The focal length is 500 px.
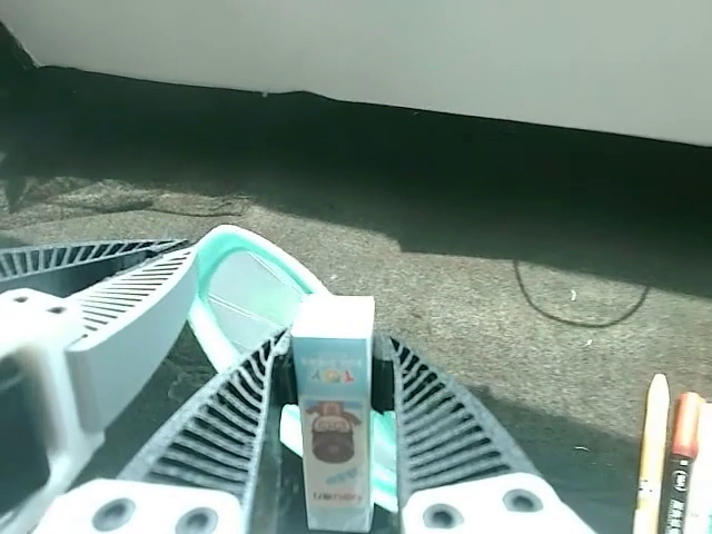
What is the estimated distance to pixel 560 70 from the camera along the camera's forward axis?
40.0 centimetres

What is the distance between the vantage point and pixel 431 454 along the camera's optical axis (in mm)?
90

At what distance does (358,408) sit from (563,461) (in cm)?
25.2

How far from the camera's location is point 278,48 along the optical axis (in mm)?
488

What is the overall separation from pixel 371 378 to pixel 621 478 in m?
0.27

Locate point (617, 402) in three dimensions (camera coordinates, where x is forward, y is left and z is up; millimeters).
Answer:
(336, -177, -95)

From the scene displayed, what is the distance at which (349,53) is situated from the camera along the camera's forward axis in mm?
462

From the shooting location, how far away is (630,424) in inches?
12.89

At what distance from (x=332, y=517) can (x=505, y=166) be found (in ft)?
1.21

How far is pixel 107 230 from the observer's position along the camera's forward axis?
1.634 ft

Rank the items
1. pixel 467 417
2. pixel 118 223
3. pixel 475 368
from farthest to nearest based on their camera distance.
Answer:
1. pixel 118 223
2. pixel 475 368
3. pixel 467 417

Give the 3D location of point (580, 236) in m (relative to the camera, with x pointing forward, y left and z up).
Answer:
(0.401, -0.182, 0.018)

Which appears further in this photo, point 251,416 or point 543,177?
point 543,177

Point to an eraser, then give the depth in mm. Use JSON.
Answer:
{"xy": [332, 446], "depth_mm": 137}

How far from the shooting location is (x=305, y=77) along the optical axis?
1.664ft

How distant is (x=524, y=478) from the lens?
0.261ft

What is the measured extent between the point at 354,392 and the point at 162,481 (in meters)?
0.06
